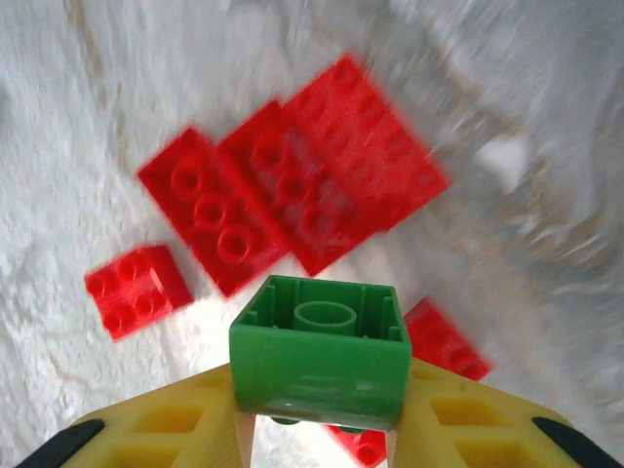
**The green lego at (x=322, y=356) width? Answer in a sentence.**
The true width of the green lego at (x=322, y=356) is 3.3 cm.

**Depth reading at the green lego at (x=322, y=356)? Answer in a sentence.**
Measured from the camera, the green lego at (x=322, y=356) is 6.9 cm away.

